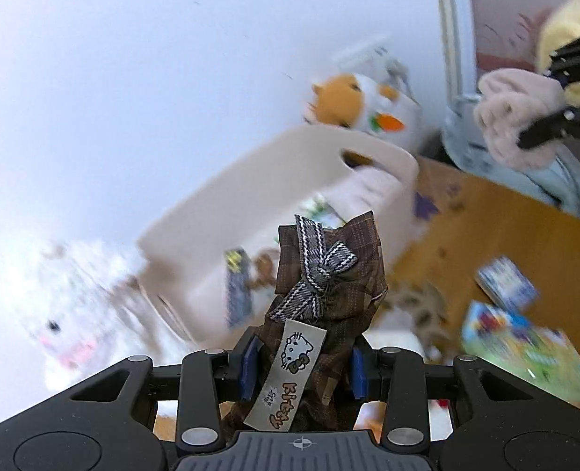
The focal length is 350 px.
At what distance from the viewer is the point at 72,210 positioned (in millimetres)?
320

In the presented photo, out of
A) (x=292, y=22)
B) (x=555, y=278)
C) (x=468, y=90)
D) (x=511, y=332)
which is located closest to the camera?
(x=511, y=332)

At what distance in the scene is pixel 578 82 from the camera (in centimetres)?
19.2

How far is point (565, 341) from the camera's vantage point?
0.205 m

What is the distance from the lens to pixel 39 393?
342 millimetres

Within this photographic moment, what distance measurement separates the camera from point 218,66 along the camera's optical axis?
0.373 m

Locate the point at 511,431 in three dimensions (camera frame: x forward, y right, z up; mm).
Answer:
(52, 44, -39)

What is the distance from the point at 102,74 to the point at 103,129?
2.28 inches

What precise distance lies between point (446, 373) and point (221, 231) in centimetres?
39.4

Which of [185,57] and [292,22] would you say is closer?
[185,57]

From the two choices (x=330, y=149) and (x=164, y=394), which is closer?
(x=164, y=394)

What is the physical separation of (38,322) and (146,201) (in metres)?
0.186

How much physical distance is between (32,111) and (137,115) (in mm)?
116

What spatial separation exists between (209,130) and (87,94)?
15.6 centimetres

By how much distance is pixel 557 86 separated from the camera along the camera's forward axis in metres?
0.188

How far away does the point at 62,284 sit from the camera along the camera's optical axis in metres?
0.254

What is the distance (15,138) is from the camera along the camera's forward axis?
25.1 cm

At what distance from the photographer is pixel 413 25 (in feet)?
1.909

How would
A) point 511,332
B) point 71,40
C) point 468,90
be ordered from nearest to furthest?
1. point 511,332
2. point 71,40
3. point 468,90

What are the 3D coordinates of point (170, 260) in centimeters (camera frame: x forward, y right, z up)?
(42.3, -15.1, -3.0)

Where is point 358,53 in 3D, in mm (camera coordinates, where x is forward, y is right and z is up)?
(508, 106, 297)

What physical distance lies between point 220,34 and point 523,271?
1.464 feet

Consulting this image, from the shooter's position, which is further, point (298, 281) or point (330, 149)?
point (330, 149)
